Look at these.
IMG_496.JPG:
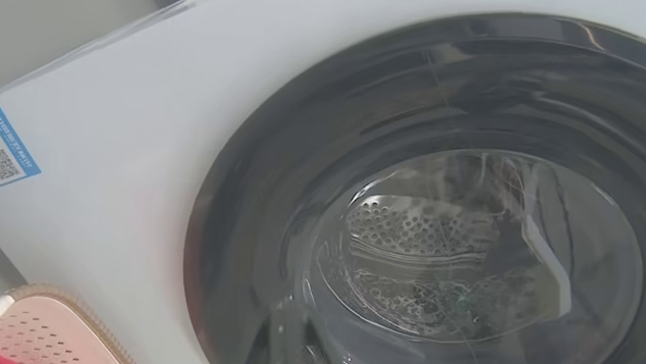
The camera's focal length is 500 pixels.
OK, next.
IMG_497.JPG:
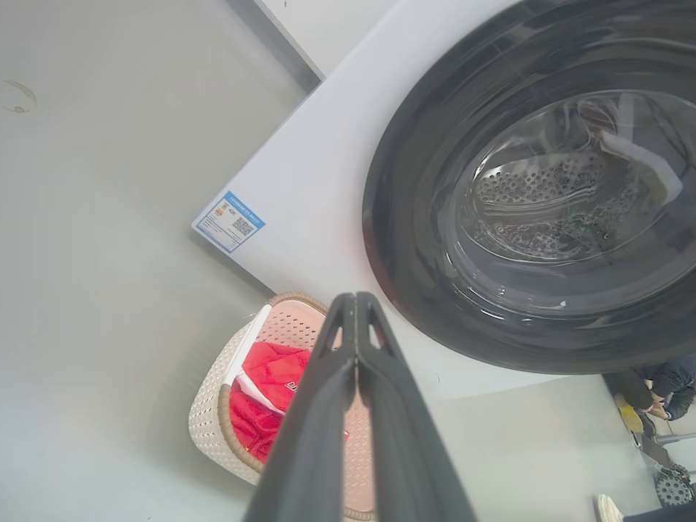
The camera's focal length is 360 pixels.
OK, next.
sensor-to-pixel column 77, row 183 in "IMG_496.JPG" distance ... 0.460 meters
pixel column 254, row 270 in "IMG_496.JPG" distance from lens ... 0.434 meters
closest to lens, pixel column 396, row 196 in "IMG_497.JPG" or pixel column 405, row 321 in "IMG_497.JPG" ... Pixel column 396, row 196 in "IMG_497.JPG"
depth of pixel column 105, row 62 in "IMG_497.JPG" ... 0.631 meters
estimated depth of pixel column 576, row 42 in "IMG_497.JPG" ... 0.272 meters
